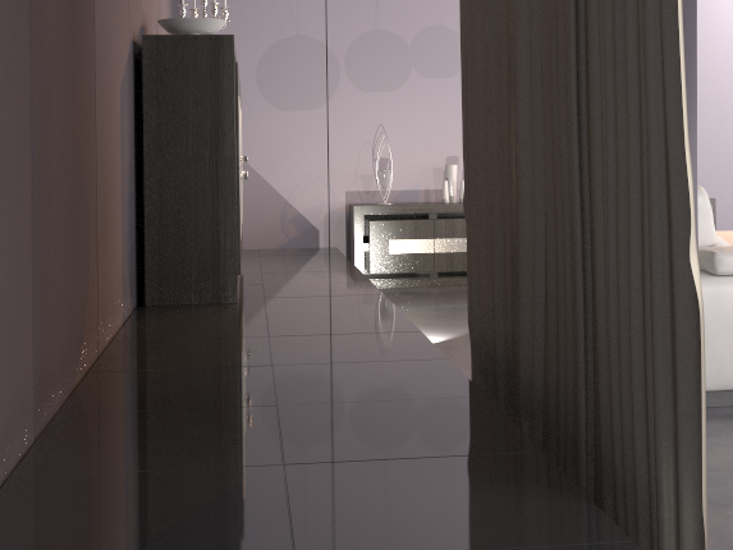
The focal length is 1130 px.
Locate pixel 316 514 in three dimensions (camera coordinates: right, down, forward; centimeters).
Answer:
(-8, 38, 188)

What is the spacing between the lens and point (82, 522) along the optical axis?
187 cm

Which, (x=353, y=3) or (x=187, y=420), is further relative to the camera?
(x=353, y=3)

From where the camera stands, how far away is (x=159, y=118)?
14.7 feet

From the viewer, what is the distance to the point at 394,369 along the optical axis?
10.2 ft

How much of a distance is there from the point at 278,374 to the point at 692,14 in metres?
1.47

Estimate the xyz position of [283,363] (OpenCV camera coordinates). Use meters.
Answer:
(-0.23, 0.24, 3.23)

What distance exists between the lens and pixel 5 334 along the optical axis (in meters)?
2.13

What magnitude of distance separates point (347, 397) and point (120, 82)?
179 centimetres

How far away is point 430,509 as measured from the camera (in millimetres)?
1896

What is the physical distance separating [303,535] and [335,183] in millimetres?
6223

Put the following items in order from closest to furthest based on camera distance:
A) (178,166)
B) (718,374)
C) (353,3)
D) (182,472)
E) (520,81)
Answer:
(182,472) < (520,81) < (718,374) < (178,166) < (353,3)

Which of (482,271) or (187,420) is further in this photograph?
(482,271)

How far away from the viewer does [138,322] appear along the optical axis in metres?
4.08

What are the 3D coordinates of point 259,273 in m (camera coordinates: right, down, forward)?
(-0.54, -0.01, 5.77)

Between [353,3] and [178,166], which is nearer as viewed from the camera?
[178,166]

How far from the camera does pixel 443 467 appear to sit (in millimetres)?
2143

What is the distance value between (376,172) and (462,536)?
599 cm

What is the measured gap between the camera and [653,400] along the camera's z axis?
206 cm

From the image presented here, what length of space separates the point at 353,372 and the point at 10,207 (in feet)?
3.87

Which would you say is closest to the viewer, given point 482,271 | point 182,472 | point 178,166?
point 182,472

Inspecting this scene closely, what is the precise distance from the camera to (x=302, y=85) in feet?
25.7

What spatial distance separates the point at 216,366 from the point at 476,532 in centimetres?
155
